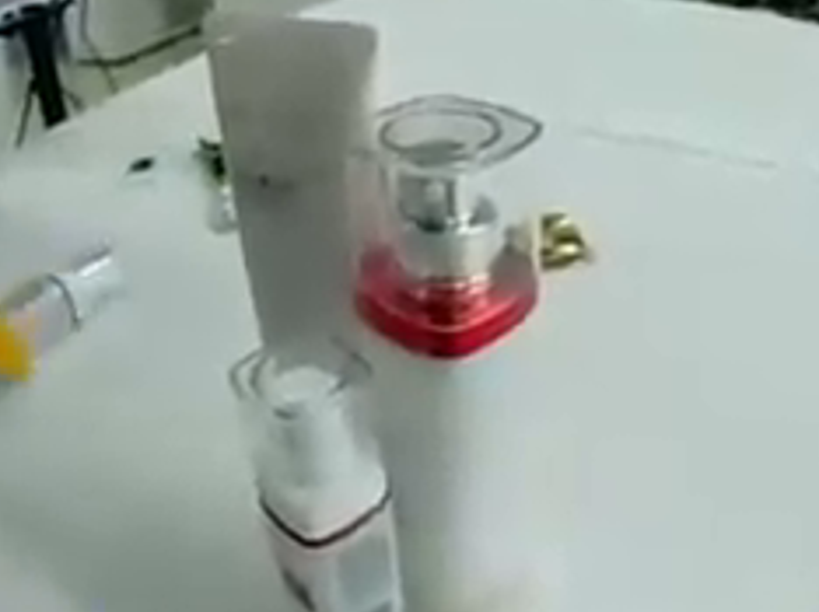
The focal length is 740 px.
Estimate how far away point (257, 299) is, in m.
0.222
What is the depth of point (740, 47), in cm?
81.3
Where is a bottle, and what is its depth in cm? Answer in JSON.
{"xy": [323, 480], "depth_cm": 16.8}
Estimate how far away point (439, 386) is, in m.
0.177
